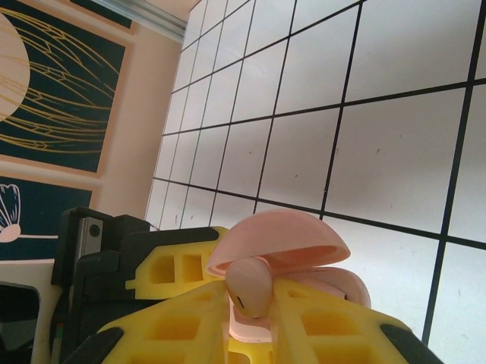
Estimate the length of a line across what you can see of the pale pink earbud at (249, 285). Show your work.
Real size ≈ 1.8 cm
Endpoints: (244, 258), (257, 317)
Size in the image = √((257 − 244)² + (317 − 258)²) = 60 px
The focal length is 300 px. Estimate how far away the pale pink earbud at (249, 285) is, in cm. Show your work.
Distance from the camera = focal length × real size / size in the image = 300 × 1.8 / 60 = 9.0 cm
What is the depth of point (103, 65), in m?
0.69
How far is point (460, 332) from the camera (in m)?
0.17
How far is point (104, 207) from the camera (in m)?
0.71
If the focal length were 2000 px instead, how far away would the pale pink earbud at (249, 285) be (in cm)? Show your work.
Distance from the camera = focal length × real size / size in the image = 2000 × 1.8 / 60 = 60.0 cm
